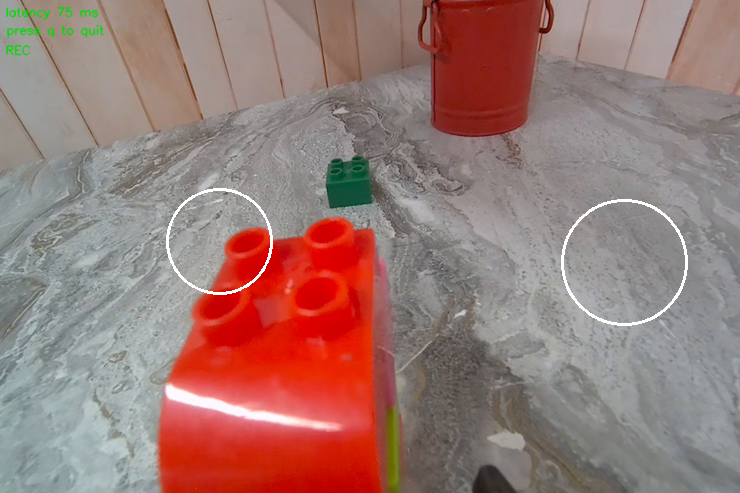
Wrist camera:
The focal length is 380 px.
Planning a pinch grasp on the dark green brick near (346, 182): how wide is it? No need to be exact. 3cm
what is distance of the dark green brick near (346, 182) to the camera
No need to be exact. 28cm
